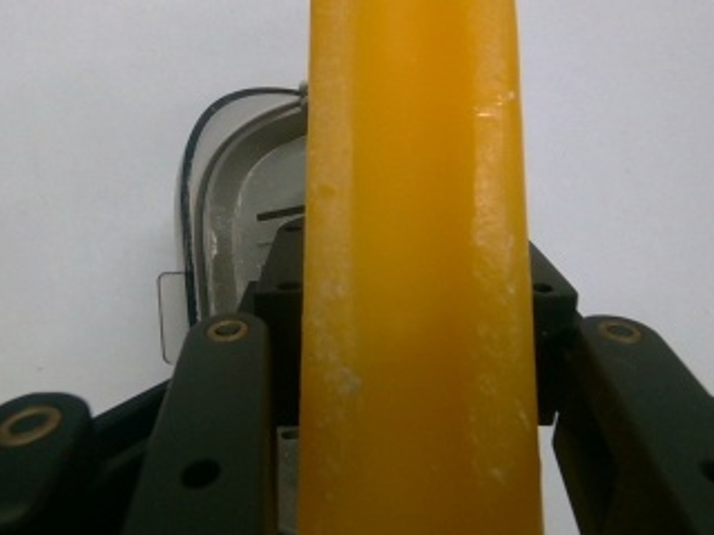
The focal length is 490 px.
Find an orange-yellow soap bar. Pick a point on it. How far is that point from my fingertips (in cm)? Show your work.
Where the fingertips would meet: at (385, 246), depth ≈ 10.8 cm
Orange-yellow soap bar: at (420, 464), depth ≈ 6.9 cm
Ahead = object depth - fingertip depth = 6.9 - 10.8 = -3.9 cm
Right of the fingertips ≈ 0.3 cm
Down from the fingertips ≈ 3.3 cm
Total distance = √(ahead² + right² + down²) = √((-3.9)² + 0.3² + 3.3²) = 5.1 cm
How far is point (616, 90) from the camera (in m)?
0.21
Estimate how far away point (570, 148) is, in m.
0.20
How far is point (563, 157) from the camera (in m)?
0.20
